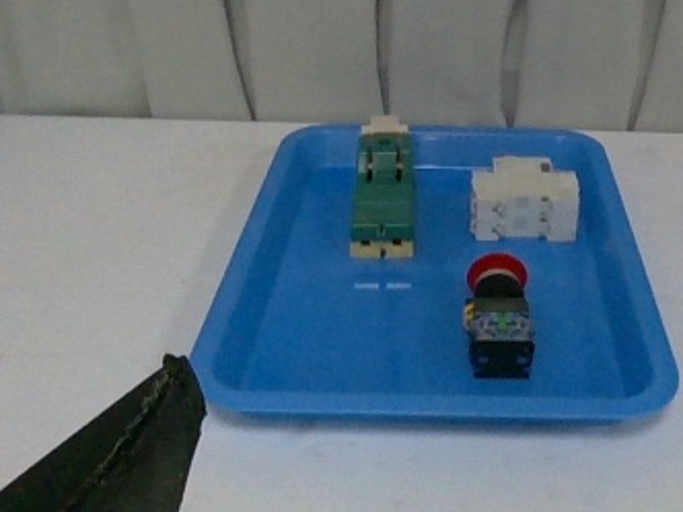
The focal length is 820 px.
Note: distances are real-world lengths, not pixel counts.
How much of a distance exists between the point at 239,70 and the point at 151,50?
7.6 cm

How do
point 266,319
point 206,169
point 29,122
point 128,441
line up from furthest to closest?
point 29,122 → point 206,169 → point 266,319 → point 128,441

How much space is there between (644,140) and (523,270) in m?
0.279

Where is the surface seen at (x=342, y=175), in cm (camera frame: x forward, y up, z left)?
(68.4, 6.7, -0.2)

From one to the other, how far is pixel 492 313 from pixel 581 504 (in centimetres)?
11.9

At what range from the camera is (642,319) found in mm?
467

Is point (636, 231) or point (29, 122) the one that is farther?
point (29, 122)

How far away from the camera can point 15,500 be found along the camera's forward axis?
7.9cm

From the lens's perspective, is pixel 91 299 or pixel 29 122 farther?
pixel 29 122

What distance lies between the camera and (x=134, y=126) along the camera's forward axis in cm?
77.7

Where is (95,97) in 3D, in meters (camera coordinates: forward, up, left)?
(0.767, 0.144, 0.220)

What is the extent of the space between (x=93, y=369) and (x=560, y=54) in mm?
440

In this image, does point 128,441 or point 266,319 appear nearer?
point 128,441

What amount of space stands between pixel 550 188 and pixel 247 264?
0.722 feet

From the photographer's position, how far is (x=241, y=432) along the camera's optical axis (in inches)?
17.92

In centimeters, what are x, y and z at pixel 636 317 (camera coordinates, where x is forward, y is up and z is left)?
(47.1, -3.7, -17.4)

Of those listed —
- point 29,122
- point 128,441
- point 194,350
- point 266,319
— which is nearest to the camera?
point 128,441

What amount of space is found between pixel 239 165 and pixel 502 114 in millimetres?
239

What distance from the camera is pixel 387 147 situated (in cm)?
63.1

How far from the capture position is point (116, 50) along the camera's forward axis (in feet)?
2.406

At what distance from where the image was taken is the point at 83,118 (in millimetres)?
791

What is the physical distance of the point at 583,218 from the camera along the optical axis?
1.977 feet

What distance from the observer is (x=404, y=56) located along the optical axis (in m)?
0.696
